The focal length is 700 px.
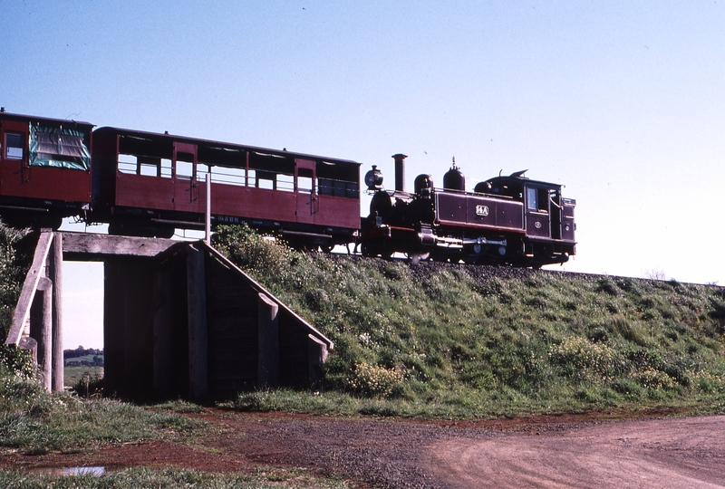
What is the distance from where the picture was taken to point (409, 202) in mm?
25891

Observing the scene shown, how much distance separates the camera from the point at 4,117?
61.1 feet

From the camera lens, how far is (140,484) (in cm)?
668

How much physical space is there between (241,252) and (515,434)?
30.8 ft

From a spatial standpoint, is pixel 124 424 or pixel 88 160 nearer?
pixel 124 424

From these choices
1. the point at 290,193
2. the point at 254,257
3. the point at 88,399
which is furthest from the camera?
the point at 290,193

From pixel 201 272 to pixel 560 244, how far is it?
1759 cm

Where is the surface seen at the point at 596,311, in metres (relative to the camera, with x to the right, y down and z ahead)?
(7.38, 2.10, 22.08)

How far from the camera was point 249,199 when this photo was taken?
2192cm

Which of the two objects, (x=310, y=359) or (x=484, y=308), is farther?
(x=484, y=308)

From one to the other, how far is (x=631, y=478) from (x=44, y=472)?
667 centimetres

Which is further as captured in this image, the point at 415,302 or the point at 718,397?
the point at 415,302

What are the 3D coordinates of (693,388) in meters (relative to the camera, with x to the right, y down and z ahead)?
(8.27, 3.58, 17.48)

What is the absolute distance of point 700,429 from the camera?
12438 millimetres

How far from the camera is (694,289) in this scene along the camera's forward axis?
27047 millimetres

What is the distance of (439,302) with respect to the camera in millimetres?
20156

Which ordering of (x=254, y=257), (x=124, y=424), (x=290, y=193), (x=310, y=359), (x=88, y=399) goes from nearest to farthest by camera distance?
(x=124, y=424) → (x=88, y=399) → (x=310, y=359) → (x=254, y=257) → (x=290, y=193)

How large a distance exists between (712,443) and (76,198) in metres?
16.3

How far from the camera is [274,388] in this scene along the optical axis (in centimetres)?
1527

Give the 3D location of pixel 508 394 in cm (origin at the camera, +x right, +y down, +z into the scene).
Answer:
(324, 332, 1552)

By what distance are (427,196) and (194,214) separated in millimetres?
8627

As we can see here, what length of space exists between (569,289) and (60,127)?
54.5 feet

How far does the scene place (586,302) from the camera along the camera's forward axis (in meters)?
22.8
